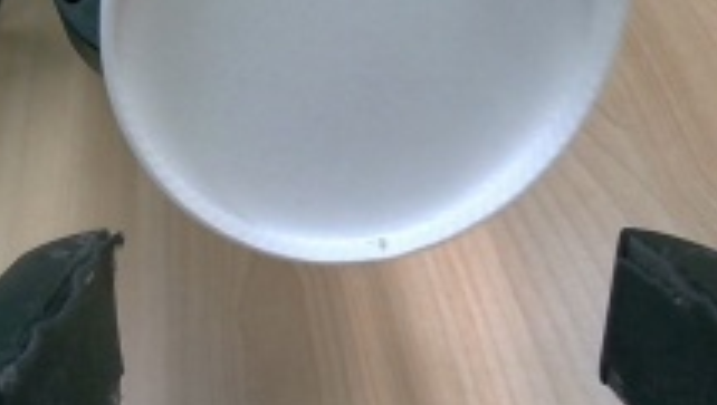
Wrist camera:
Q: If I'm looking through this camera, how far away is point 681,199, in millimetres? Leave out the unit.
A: 240
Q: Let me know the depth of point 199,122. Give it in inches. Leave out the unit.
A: 3.3
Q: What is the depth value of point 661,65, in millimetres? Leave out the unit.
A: 277
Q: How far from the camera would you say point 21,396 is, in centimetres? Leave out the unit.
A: 6.6
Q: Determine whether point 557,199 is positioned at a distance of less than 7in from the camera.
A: no
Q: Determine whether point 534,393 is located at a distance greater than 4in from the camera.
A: yes
